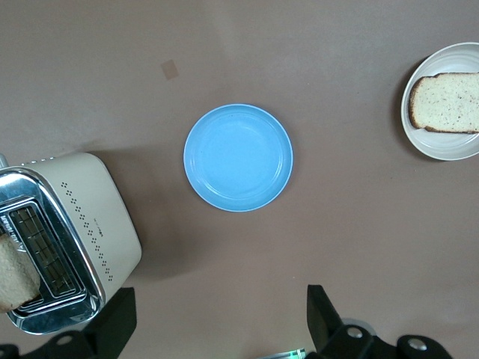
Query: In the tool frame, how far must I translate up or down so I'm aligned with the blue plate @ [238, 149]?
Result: Up by 9.0 cm
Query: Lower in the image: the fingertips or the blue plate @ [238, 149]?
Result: The fingertips
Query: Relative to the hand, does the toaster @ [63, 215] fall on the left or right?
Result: Left
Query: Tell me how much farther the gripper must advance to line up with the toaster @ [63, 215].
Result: 23.0 cm
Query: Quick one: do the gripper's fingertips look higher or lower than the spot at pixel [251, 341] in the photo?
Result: Higher
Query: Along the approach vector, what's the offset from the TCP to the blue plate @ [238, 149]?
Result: 38.4 cm
